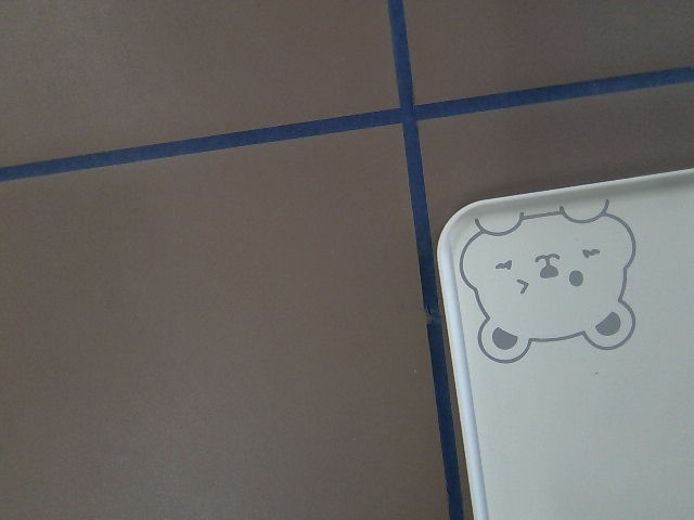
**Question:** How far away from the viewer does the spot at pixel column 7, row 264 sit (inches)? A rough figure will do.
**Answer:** approximately 14 in

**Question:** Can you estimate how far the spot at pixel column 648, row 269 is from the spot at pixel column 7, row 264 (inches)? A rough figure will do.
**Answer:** approximately 17 in

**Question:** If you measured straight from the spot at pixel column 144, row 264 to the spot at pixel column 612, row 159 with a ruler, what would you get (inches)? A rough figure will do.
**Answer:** approximately 13 in

